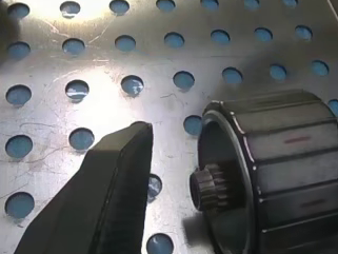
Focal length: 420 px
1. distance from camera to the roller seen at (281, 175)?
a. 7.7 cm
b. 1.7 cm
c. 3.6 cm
a
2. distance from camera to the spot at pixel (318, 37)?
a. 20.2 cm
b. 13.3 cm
b
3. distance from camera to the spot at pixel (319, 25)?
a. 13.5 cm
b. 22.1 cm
a
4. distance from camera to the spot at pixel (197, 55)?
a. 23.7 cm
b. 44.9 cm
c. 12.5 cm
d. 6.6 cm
c
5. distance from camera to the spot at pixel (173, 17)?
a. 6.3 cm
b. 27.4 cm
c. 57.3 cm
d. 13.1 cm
d
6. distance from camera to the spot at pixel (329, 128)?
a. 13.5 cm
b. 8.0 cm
b
